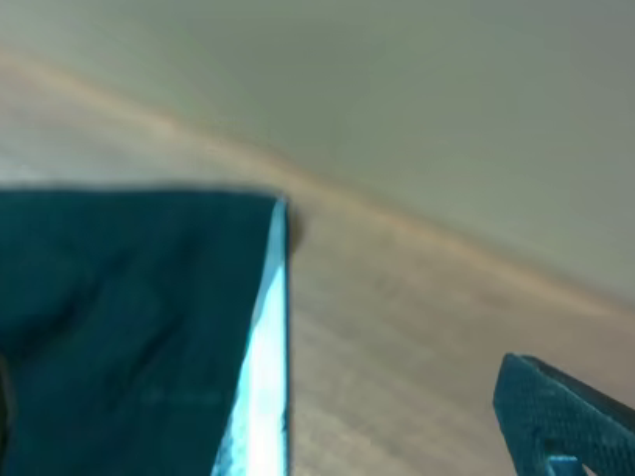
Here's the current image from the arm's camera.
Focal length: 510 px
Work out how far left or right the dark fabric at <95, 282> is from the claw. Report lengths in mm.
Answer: left by 114 mm
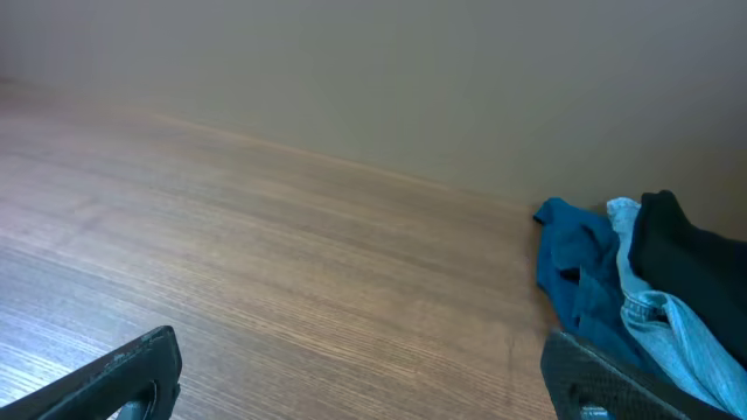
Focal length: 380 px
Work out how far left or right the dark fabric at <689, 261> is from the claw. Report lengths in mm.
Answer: right by 322 mm
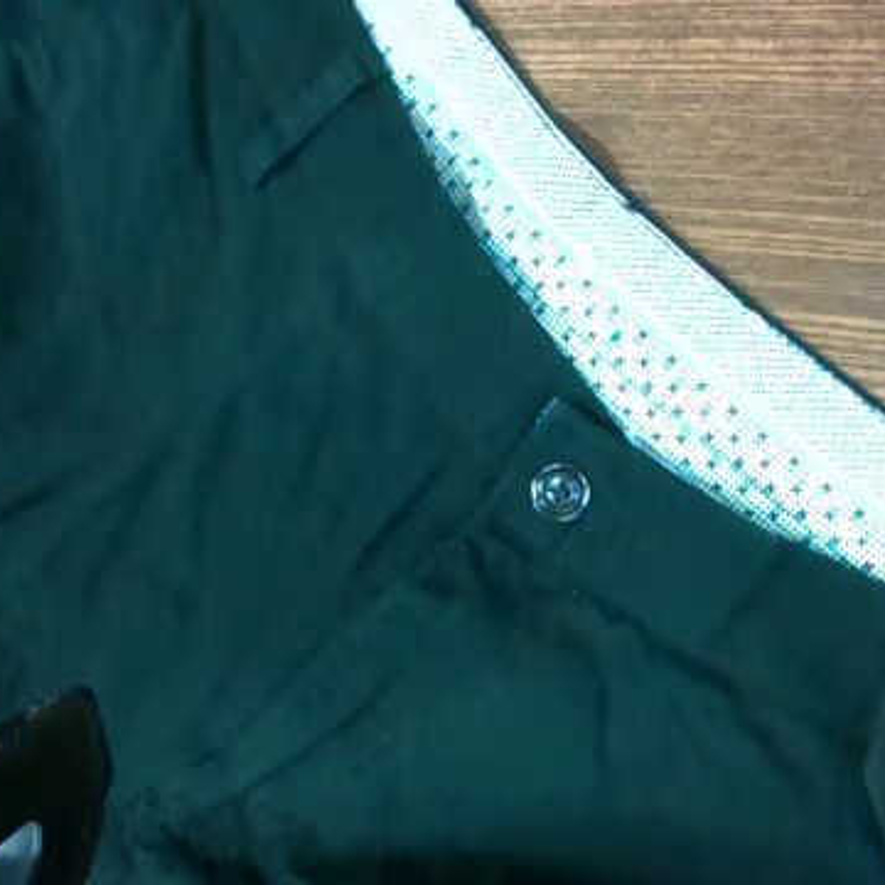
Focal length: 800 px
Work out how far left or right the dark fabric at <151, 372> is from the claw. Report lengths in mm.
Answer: left by 113 mm
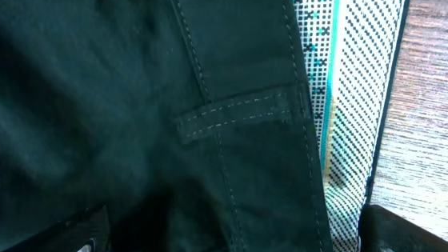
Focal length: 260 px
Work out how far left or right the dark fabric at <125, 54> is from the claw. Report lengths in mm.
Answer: left by 44 mm
